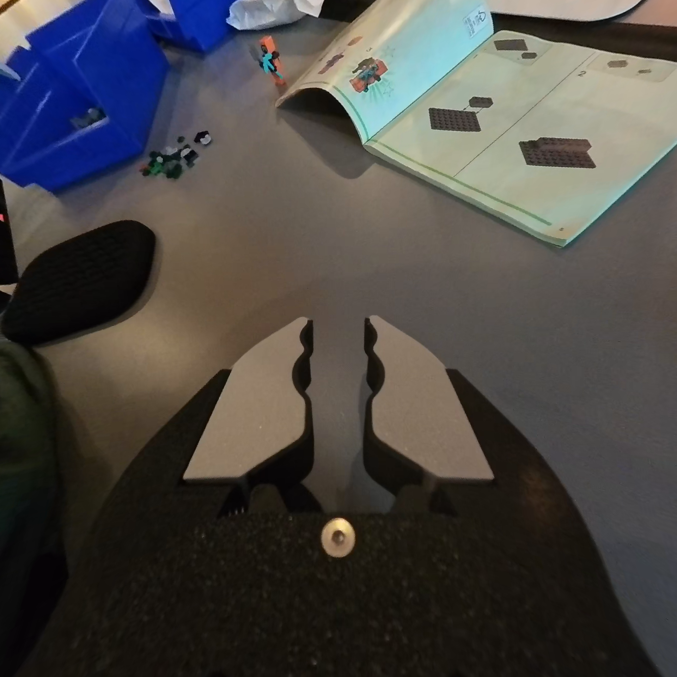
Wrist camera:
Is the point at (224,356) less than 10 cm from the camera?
no
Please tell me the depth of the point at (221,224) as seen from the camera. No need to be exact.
30 cm or so.
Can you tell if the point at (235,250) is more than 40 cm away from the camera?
no
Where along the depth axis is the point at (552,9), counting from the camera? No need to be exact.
Approximately 27 cm.
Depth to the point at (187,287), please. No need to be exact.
Its depth is about 27 cm.
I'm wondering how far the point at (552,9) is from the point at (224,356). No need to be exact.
Estimated: 45 cm.
